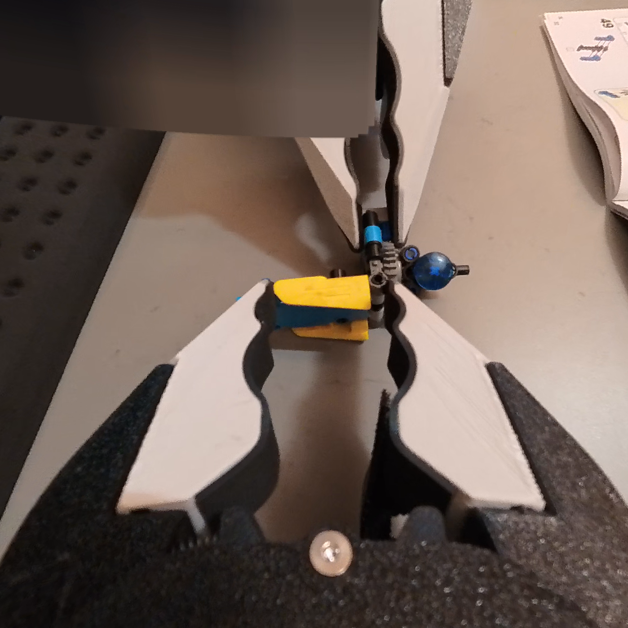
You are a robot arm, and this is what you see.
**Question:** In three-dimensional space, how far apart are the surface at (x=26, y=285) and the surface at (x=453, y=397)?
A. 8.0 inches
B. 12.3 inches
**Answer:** A.

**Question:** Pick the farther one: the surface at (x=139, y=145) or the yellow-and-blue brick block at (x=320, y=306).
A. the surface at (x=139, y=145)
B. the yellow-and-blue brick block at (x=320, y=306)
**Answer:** A.

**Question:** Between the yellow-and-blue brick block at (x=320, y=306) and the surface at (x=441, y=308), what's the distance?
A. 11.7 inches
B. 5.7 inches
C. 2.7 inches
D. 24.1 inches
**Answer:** C.

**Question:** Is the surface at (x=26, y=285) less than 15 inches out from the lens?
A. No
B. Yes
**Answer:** B.

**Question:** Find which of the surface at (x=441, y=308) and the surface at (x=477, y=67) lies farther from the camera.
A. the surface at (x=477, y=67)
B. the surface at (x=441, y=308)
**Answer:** A.

